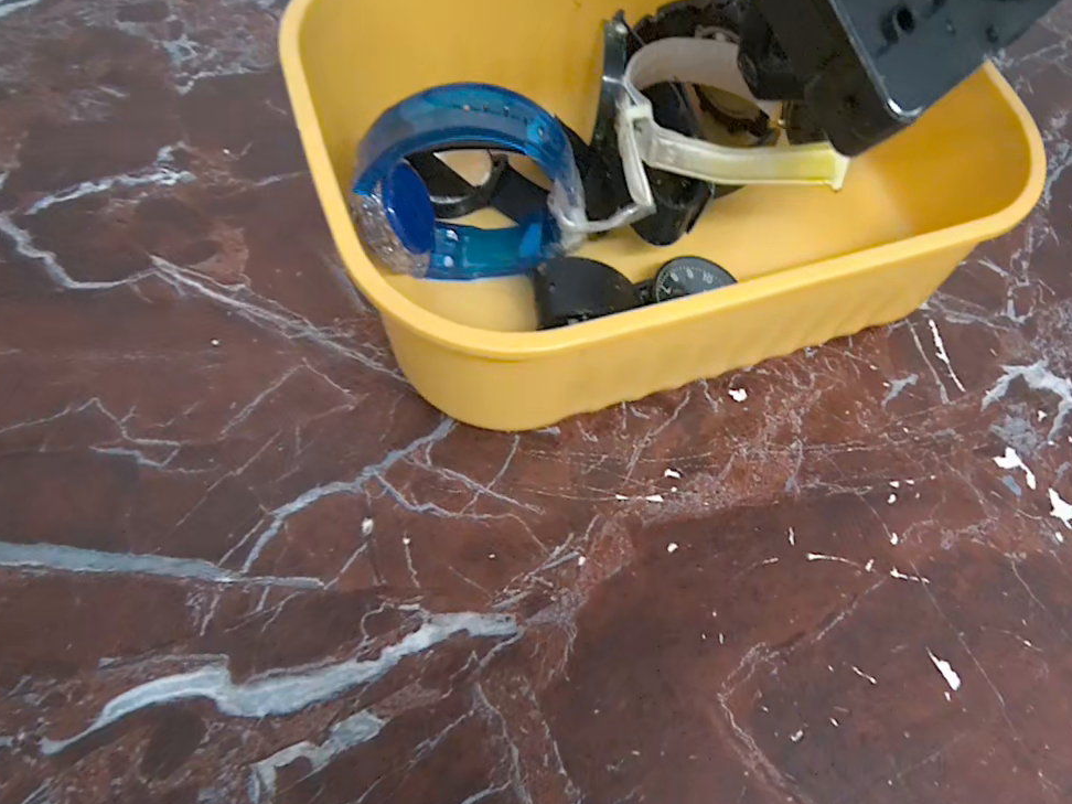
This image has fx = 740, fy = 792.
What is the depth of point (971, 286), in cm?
32.1
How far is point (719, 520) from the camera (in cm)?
25.3
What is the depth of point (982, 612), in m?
0.254
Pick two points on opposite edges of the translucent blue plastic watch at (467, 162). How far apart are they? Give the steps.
Real size ≈ 6.7 cm
Edges: (467, 84), (467, 279)
Size in pixels = 279 - 84 = 195 px
